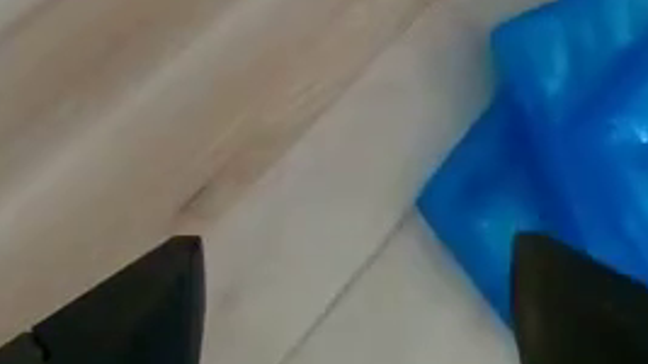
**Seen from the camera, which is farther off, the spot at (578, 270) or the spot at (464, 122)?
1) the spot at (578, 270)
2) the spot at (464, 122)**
2)

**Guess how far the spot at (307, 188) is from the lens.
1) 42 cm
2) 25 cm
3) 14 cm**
2)

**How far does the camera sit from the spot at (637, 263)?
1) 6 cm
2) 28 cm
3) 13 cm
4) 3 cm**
2)

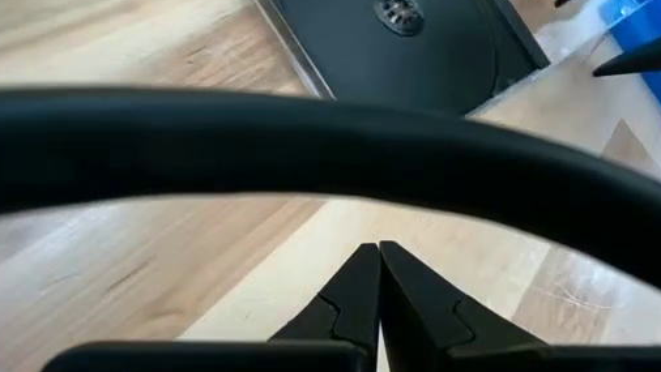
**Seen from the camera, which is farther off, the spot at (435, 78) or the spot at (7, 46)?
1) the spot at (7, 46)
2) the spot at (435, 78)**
2)

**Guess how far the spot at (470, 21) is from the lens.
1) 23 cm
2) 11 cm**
1)

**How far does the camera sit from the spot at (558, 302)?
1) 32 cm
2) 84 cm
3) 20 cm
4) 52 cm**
3)

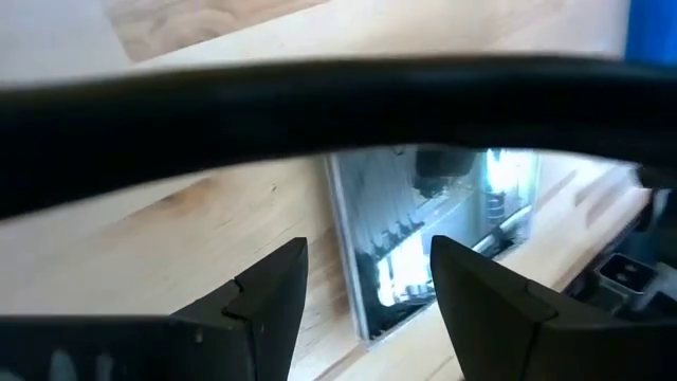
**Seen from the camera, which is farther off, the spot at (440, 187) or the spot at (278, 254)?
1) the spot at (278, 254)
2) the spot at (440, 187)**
2)

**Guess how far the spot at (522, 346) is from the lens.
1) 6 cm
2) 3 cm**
1)

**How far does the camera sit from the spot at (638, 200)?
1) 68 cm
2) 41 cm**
2)

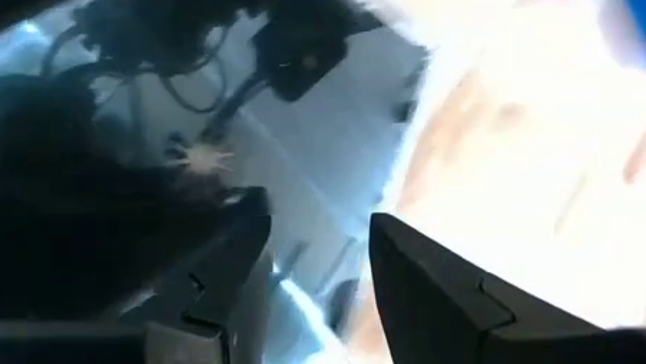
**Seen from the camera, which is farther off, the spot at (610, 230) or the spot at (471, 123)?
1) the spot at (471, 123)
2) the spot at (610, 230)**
2)

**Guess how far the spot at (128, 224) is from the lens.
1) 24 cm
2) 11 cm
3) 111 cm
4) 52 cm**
2)

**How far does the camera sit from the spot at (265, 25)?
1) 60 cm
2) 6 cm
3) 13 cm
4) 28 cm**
3)

